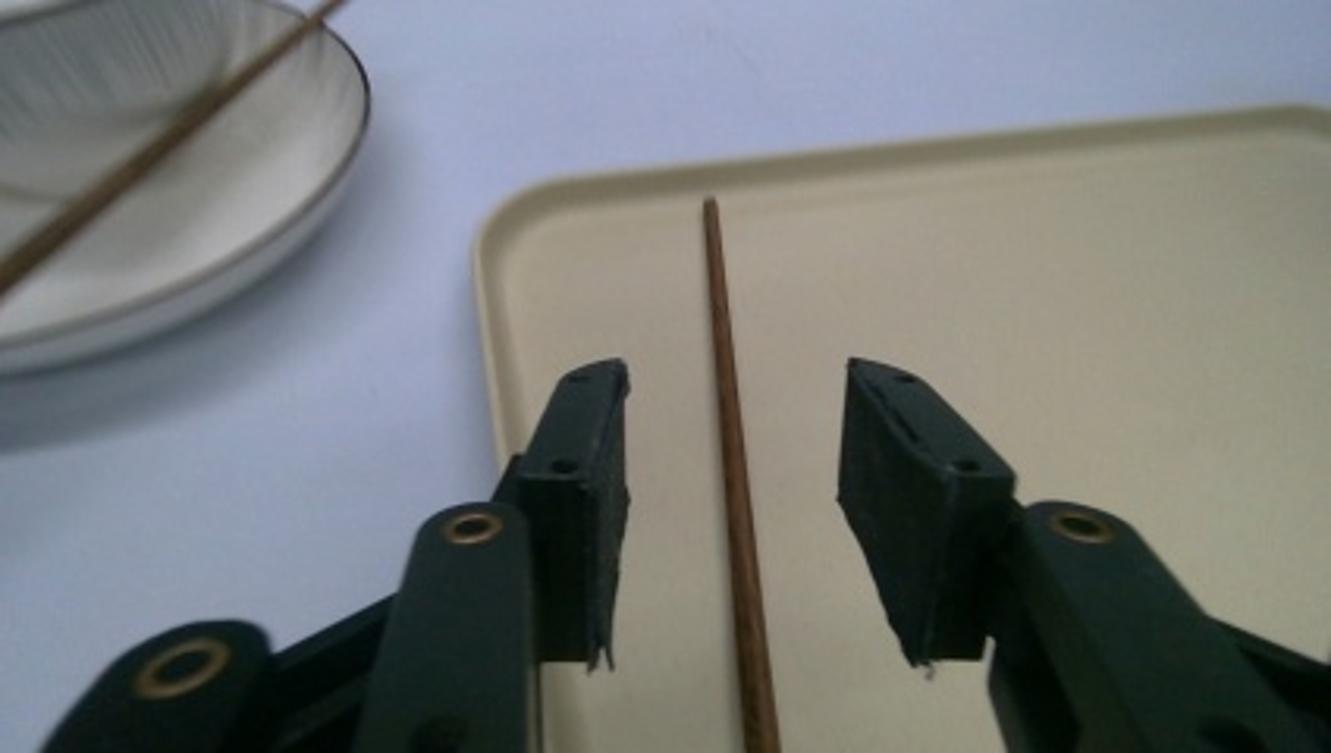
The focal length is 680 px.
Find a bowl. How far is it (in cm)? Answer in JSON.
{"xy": [108, 61], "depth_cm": 17.3}
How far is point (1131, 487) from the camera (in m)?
0.18
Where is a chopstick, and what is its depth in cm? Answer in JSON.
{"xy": [39, 246], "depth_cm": 16.3}
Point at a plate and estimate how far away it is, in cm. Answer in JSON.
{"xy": [224, 211], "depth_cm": 21.7}
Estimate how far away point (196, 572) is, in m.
0.15
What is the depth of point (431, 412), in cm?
18.5
